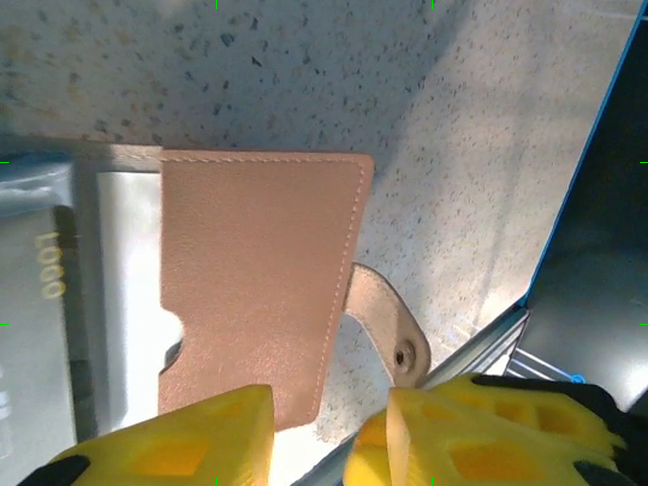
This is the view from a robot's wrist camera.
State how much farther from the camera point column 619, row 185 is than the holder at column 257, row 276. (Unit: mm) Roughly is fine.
400 mm
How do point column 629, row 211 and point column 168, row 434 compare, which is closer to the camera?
Point column 168, row 434
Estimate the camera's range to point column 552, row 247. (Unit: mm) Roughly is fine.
596 mm
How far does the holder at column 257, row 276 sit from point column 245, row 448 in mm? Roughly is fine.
70 mm
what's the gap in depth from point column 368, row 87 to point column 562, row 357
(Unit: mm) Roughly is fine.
445 mm
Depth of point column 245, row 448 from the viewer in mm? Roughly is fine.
68 mm
